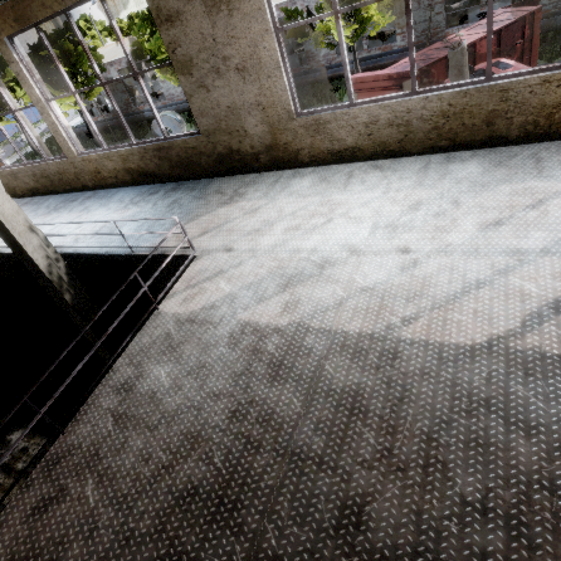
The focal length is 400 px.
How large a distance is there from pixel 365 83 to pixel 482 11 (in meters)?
11.0

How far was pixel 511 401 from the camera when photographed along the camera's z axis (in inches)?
128

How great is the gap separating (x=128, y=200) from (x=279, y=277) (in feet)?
17.0

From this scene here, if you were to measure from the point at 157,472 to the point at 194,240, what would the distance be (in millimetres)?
3789

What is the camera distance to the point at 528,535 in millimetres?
2610

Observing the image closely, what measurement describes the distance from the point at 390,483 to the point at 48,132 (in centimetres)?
5184

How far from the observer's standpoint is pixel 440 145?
6271mm

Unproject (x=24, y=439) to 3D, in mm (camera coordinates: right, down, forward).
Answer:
(-6447, 3987, 9705)

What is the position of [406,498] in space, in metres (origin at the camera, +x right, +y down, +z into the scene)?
(0.87, 1.52, 2.92)

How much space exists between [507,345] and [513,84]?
3.75m

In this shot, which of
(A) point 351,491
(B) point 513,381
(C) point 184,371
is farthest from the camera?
(C) point 184,371

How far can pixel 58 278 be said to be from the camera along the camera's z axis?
7.50 m

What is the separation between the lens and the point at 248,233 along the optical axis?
20.3 feet

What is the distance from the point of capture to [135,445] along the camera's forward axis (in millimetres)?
3819

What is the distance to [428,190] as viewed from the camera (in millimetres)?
5699

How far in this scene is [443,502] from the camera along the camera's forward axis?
2.85m

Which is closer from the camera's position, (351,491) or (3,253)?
(351,491)

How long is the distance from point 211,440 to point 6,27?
8.87m

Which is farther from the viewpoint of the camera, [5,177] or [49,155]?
[49,155]

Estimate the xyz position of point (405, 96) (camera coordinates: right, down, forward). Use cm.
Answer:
(181, -271, 602)

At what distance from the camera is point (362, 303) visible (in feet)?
14.5

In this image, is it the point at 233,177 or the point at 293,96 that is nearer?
the point at 293,96

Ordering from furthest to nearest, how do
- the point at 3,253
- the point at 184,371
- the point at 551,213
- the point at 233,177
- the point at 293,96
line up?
1. the point at 3,253
2. the point at 233,177
3. the point at 293,96
4. the point at 551,213
5. the point at 184,371
